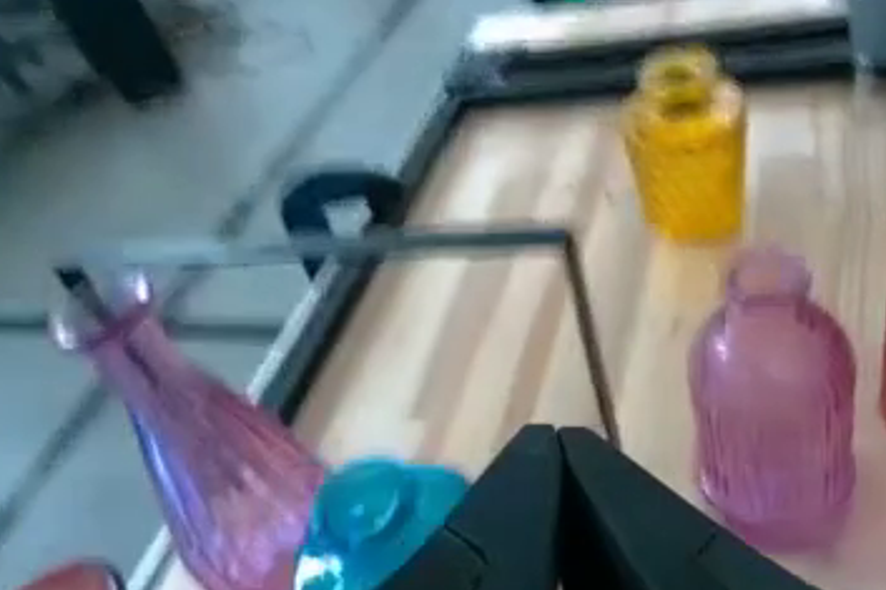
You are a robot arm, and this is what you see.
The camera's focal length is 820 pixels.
(1) Sliding the small yellow vase at (688,104) straight sideways in the image until it meets the tall pink vase at (237,475), which direction would it travel: right or left?
Solution: left
(2) If the image is given a quarter turn counterclockwise, would the tall pink vase at (237,475) end up above or below the small yellow vase at (688,104)?
Solution: below
(3) If this were one lens of a stereo pair, which would show the larger disparity between left and right images: the small yellow vase at (688,104) or the tall pink vase at (237,475)?
Solution: the tall pink vase
